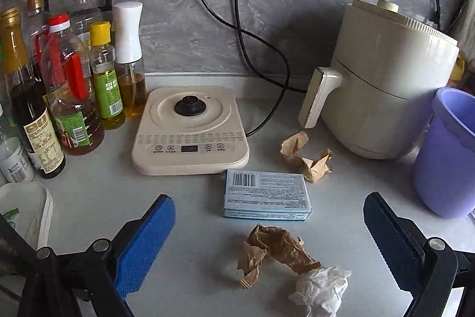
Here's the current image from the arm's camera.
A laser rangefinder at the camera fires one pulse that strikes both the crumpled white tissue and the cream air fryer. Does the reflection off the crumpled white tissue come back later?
No.

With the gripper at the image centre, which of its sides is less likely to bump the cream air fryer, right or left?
Left.

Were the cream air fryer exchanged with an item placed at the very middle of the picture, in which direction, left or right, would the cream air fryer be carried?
Left.

